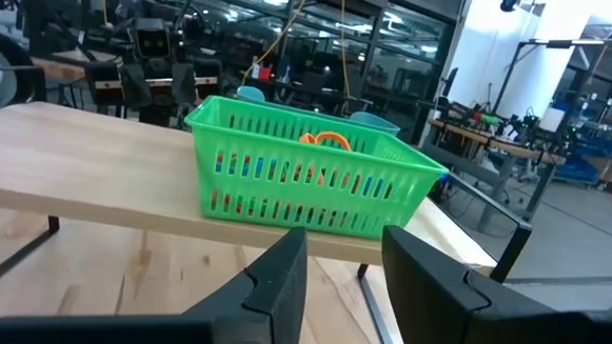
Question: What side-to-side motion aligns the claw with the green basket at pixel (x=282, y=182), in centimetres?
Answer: left: 3.1 cm

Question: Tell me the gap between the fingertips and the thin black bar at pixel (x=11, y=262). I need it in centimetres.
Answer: ~38.4 cm

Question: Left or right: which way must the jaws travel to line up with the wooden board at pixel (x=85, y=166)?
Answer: left

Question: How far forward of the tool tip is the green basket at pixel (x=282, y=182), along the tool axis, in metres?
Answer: ~0.089 m

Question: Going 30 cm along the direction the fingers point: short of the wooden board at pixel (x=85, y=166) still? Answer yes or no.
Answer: no

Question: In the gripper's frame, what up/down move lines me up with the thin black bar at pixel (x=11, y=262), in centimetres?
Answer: down: 12.8 cm

